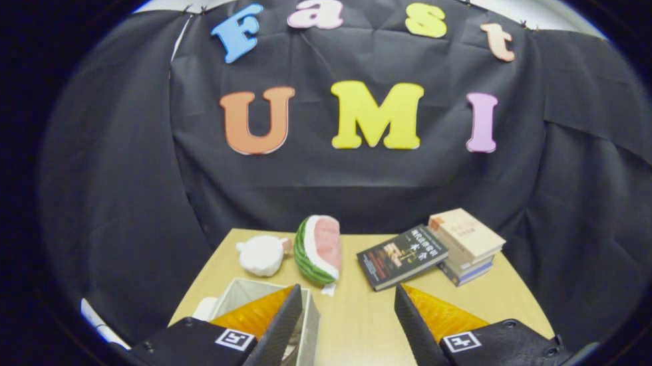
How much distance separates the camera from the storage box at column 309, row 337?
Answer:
32.6 centimetres.
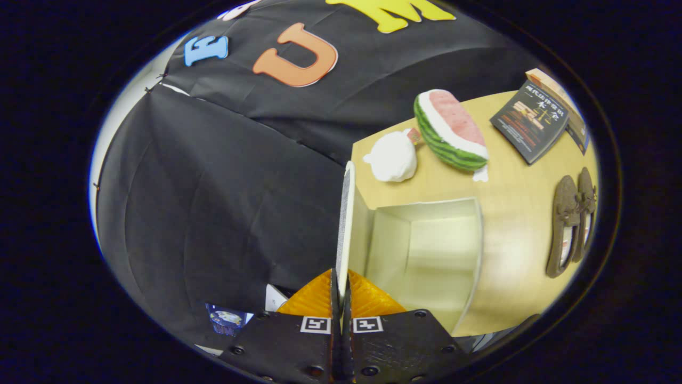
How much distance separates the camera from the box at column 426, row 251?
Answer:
36.7 centimetres.
